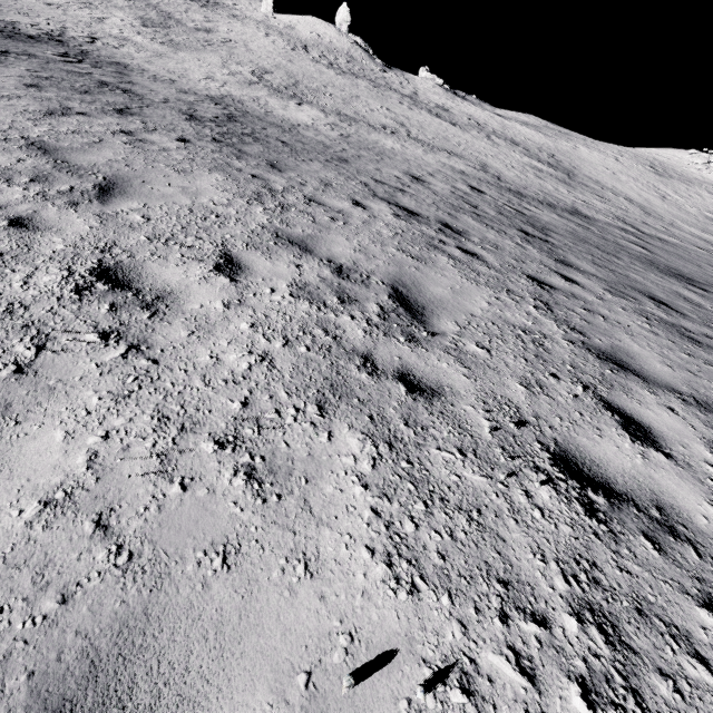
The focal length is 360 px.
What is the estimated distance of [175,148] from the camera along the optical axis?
6938 millimetres

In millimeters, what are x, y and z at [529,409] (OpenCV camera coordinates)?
(1452, 444, 2988)

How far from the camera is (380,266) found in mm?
4637

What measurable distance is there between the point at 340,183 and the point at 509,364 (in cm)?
652

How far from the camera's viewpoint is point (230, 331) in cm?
290

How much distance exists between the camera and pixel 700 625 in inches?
73.6

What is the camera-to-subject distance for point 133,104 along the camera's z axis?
9.44 meters

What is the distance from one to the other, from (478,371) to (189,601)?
268 cm

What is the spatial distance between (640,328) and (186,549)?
6167 millimetres

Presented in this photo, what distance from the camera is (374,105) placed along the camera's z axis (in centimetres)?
2691

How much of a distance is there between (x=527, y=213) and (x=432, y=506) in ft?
43.6

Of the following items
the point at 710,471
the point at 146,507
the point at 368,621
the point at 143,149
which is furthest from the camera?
the point at 143,149

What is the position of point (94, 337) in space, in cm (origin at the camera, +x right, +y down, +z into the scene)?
(-187, -14, 254)

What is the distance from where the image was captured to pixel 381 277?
4371 mm

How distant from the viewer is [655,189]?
33.2m

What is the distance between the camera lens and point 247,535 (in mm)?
1722

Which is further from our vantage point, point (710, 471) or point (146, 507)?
point (710, 471)

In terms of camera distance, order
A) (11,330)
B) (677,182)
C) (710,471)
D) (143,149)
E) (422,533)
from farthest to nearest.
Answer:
(677,182) > (143,149) > (710,471) > (11,330) > (422,533)

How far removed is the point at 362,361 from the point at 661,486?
240cm

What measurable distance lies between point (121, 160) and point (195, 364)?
16.5 ft

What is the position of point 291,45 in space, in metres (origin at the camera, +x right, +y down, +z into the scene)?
(-7.26, -34.69, 39.72)

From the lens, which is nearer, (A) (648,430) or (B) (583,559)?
(B) (583,559)

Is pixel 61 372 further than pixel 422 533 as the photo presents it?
Yes
